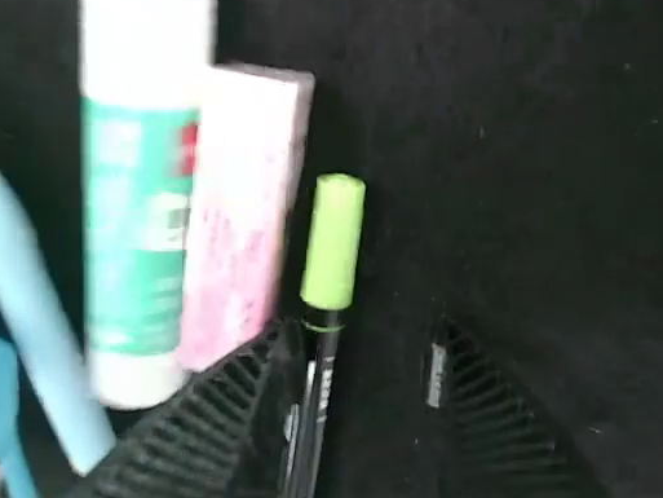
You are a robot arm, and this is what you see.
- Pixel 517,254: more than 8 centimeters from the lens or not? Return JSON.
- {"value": true}
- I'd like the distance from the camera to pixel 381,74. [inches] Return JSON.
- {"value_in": 4.3}
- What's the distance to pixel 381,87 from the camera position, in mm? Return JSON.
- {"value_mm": 111}
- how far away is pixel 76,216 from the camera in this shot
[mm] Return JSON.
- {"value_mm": 128}
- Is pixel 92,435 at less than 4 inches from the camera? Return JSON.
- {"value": false}
